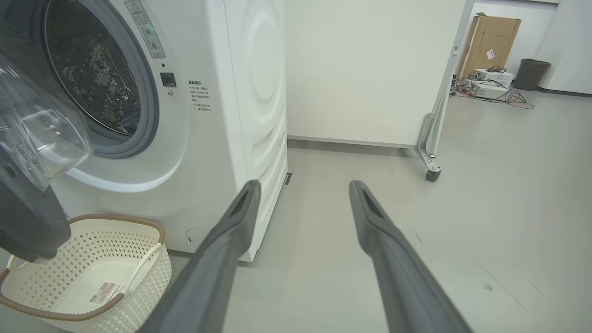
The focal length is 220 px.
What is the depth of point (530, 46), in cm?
256.6
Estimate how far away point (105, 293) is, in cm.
53.1
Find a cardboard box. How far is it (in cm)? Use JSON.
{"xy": [494, 30], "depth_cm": 242.3}
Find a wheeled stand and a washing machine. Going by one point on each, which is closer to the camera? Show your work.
Wheeled stand: pixel (432, 175), depth ≈ 92.6 cm
Washing machine: pixel (165, 70), depth ≈ 35.5 cm
Comparison: 35.5 < 92.6
Closer to the camera: washing machine
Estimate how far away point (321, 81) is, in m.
0.934
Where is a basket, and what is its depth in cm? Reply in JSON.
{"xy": [93, 292], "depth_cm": 53.4}
